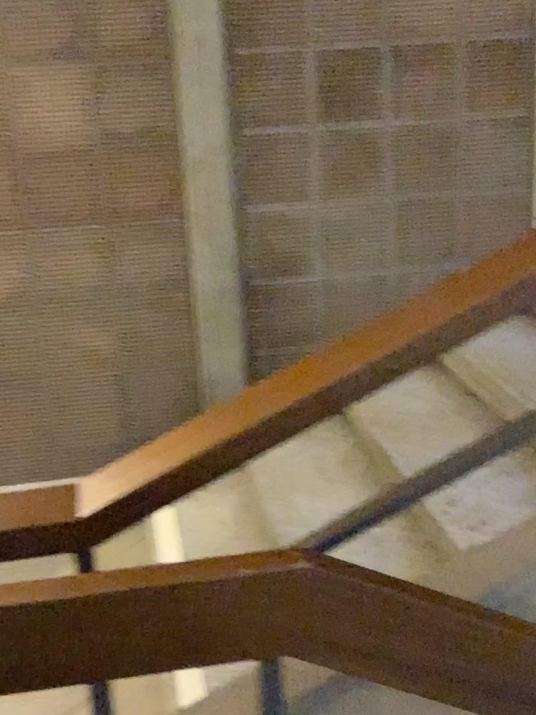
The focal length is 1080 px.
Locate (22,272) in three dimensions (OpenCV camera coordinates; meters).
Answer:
(-0.81, -0.28, 3.57)

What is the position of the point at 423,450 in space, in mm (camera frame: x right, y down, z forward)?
(411, 247, 2852)

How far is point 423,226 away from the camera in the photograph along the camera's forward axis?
147 inches

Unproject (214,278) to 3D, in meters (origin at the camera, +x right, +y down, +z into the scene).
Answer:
(-0.18, -0.27, 3.65)

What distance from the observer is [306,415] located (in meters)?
1.41

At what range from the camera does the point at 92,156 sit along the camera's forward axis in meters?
3.50

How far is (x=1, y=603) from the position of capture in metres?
1.19

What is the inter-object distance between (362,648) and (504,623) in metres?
0.19

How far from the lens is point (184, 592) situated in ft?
3.93

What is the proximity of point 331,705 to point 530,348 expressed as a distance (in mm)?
1967

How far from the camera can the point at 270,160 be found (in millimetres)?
3600

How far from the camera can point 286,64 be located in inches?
139

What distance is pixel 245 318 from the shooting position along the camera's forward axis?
3.73 meters

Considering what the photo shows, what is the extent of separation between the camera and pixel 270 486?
116 inches
